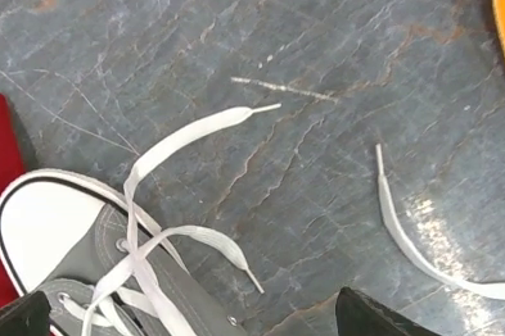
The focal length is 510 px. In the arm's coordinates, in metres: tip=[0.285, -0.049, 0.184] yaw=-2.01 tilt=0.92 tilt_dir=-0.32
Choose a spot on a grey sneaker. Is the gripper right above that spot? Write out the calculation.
Grey sneaker: at (129, 308)
Going straight down, the gripper lands at: (236, 277)
Error right in the image ≈ -0.055 m
Error up in the image ≈ -0.015 m
Image right, in the arm's axes = (cos(yaw), sin(yaw)) = (cos(-2.01), sin(-2.01)) = (-0.425, -0.905)
Image up, in the arm's axes = (-sin(yaw), cos(yaw)) = (0.905, -0.425)
Move = error right · image right + error up · image up = -0.055 · (-0.425, -0.905) + (-0.015) · (0.905, -0.425) = (0.010, 0.056) m
Goal = tip + move = (0.285, -0.049) + (0.010, 0.056) = (0.295, 0.007) m
Distance to move = √(0.010² + 0.056²) = 0.057 m
Lined up (within 0.02 m)? 0.057 ≥ 0.02, so no
